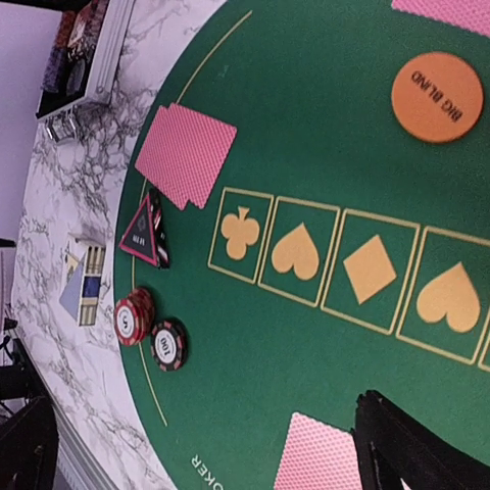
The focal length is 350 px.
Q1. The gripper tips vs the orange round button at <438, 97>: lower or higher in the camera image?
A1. lower

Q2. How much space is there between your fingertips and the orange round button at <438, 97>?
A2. 17.3 centimeters

